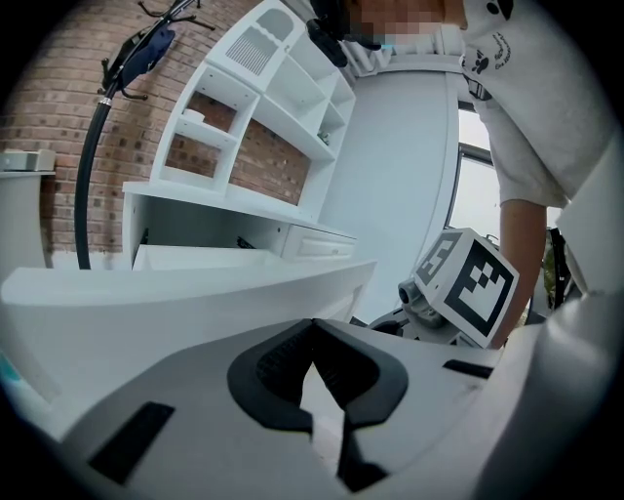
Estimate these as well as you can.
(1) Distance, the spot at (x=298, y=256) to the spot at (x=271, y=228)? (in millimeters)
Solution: 140
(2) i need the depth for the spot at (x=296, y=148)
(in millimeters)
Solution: 1118
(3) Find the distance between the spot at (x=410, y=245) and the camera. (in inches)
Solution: 42.0
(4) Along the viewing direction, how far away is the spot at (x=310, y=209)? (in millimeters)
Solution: 1207
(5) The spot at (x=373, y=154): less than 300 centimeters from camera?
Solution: yep
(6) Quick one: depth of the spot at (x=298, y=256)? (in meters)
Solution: 0.532
